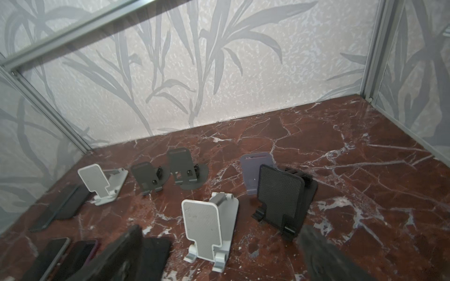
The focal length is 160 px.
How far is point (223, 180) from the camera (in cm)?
38.4
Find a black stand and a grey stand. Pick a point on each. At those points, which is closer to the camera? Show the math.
Black stand: at (189, 175), depth: about 38.0 cm
Grey stand: at (210, 218), depth: about 24.1 cm
Comparison: 24.1 < 38.0
Closer to the camera: grey stand
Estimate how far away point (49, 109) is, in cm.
68.7
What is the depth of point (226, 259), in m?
0.254
